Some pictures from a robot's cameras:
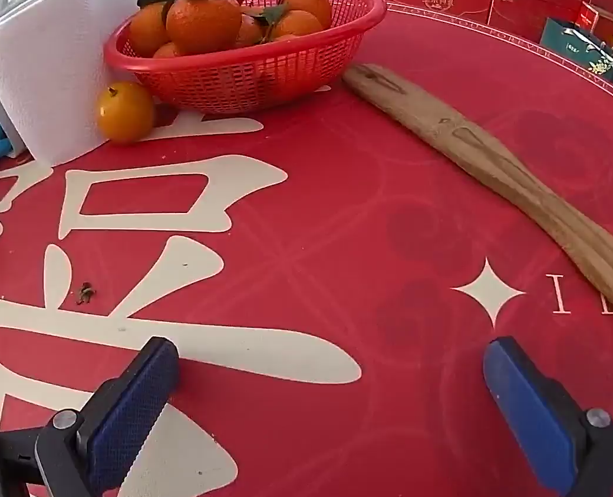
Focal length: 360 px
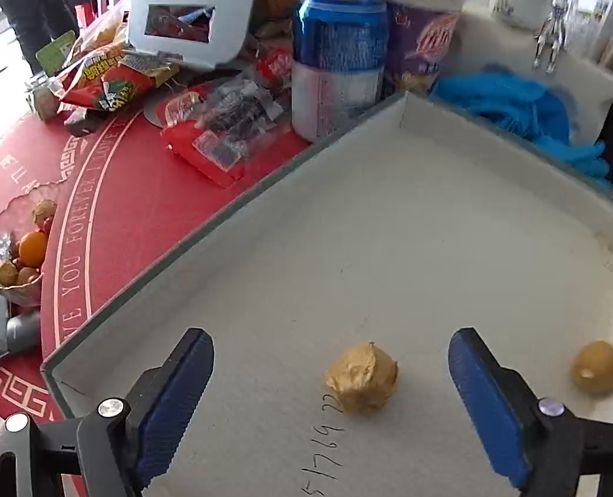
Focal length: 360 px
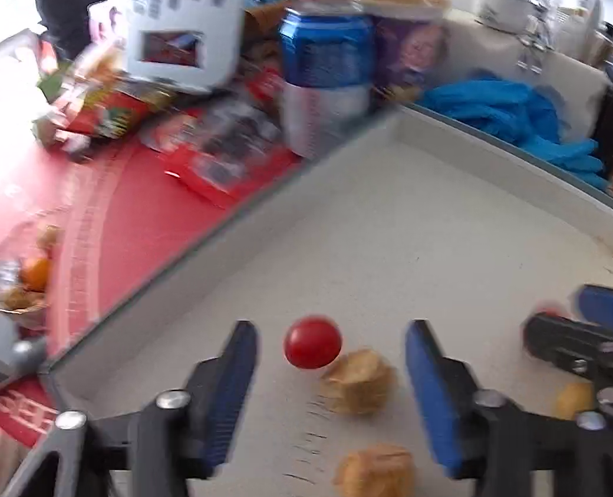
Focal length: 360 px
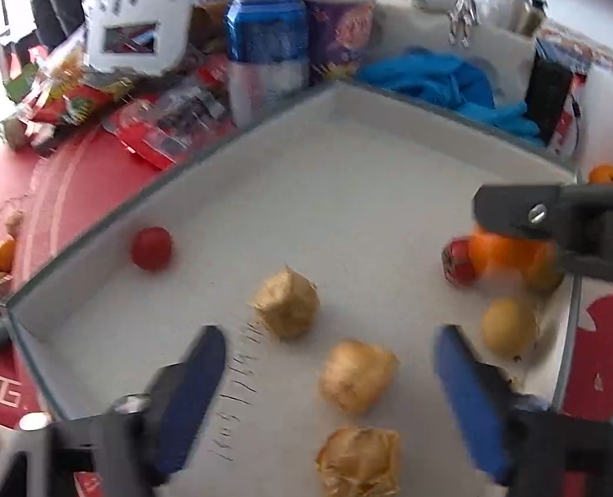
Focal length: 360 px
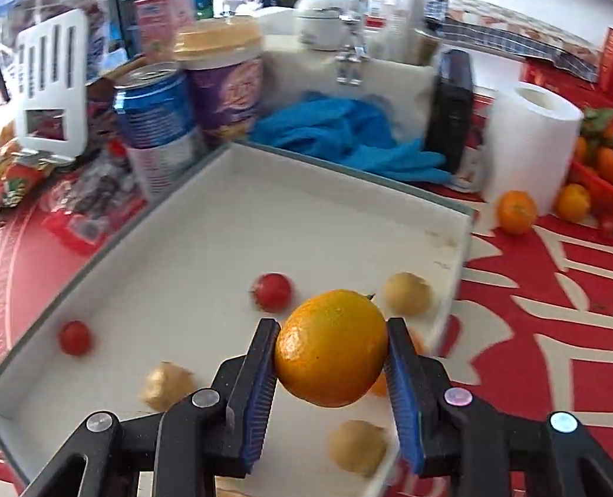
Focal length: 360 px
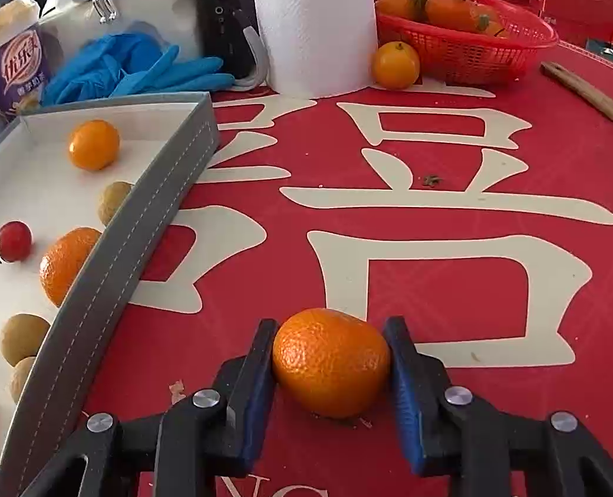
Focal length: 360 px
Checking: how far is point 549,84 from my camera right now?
24.3 centimetres

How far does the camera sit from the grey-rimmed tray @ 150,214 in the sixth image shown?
15.5 centimetres

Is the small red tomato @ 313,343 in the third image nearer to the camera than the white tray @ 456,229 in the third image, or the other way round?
the small red tomato

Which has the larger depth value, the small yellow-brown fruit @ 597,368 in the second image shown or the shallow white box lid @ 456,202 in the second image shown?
the shallow white box lid

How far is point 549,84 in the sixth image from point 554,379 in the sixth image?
26.7 centimetres

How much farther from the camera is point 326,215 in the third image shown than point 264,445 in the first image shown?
11.9 centimetres

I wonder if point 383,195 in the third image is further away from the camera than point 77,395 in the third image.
yes

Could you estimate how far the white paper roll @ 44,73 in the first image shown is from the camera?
13.9 centimetres

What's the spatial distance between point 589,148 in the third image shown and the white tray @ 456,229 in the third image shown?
13.7 centimetres

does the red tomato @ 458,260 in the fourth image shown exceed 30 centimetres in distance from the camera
no

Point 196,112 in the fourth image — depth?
27.2 centimetres

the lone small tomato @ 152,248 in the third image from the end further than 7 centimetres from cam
yes

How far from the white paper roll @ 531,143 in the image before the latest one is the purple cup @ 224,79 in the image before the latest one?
24.5 centimetres

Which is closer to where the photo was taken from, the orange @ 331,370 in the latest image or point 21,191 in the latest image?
the orange @ 331,370 in the latest image

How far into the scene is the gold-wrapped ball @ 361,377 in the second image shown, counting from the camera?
12.1 centimetres

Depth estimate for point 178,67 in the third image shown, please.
25.1 centimetres

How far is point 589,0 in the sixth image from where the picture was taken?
78.8 centimetres

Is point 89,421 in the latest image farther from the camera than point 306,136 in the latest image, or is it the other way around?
point 306,136 in the latest image

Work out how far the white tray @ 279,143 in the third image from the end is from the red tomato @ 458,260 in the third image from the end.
15.1 centimetres

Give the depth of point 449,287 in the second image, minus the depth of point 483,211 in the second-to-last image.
-10.8 centimetres

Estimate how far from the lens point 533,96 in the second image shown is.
21.7 centimetres

